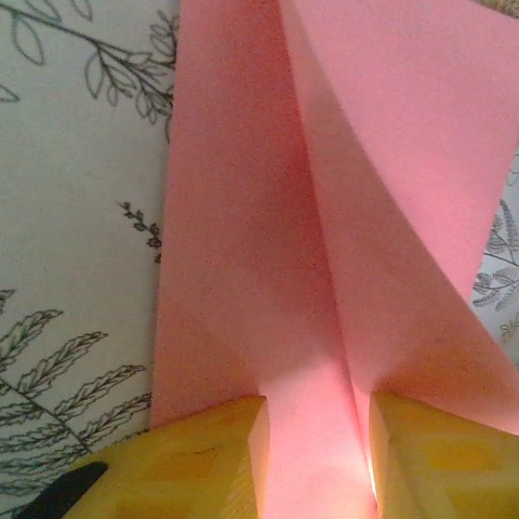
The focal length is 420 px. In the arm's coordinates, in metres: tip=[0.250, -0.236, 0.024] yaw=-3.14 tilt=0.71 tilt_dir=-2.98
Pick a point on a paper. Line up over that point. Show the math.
Paper: pixel (306, 296)
Where the gripper would land: (297, 396)
Error right in the picture ≈ 0.002 m
Error up in the picture ≈ 0.025 m
Picture right, in the arm's axes = (cos(yaw), sin(yaw)) = (cos(-3.14), sin(-3.14)) = (-1.000, -0.002)
Picture up, in the arm's axes = (-sin(yaw), cos(yaw)) = (0.002, -1.000)
Move = error right × picture right + error up × picture up = 0.002 × (-1.000, -0.002) + 0.025 × (0.002, -1.000) = (-0.002, -0.025) m
New position = tip + move = (0.250, -0.236) + (-0.002, -0.025) = (0.248, -0.261) m
Distance to move = √((-0.002)² + (-0.025)²) = 0.025 m
Lined up already (within 0.02 m)? 0.025 ≥ 0.02, so no
